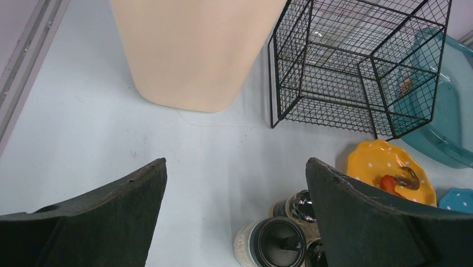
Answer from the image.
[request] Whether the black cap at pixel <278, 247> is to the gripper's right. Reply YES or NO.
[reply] YES
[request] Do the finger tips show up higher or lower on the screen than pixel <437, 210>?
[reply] higher
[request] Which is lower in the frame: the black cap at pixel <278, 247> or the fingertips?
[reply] the black cap at pixel <278, 247>
